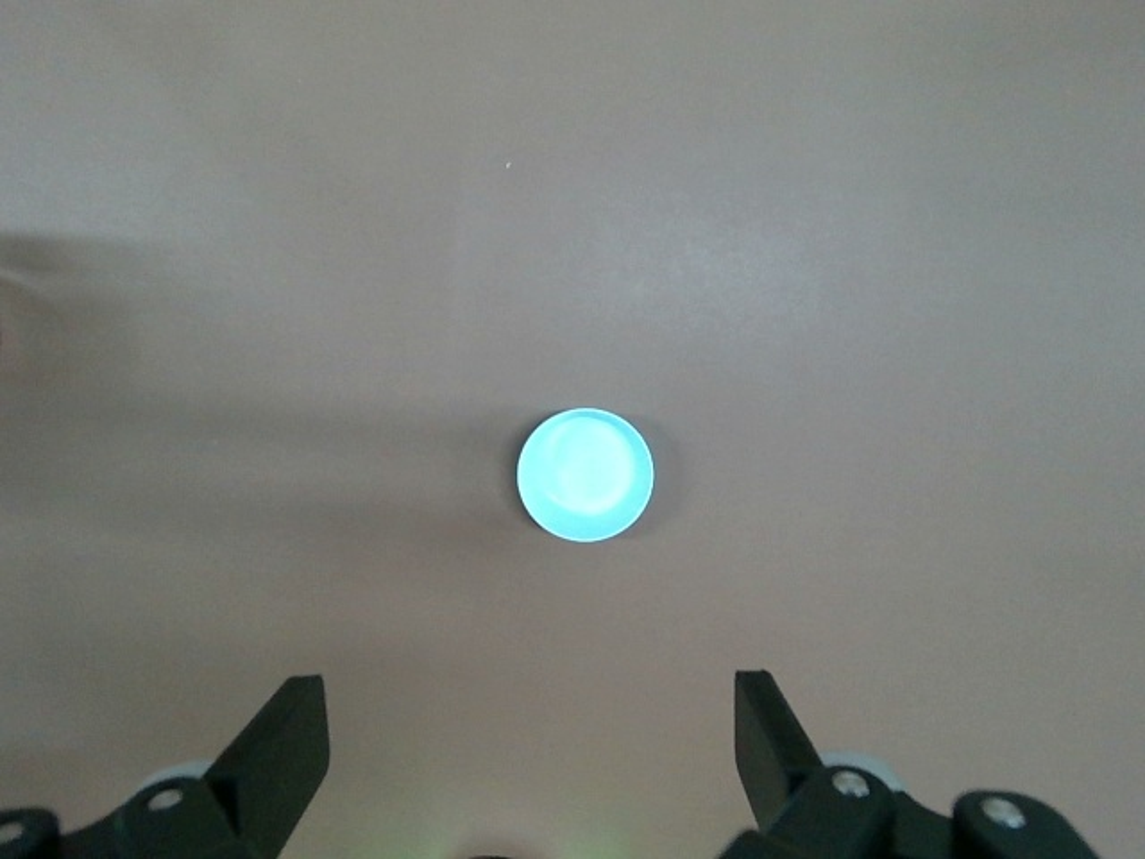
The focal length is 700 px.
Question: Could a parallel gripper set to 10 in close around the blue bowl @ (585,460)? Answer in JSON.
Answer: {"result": true}

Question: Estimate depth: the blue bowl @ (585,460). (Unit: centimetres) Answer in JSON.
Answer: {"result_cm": 64.1}

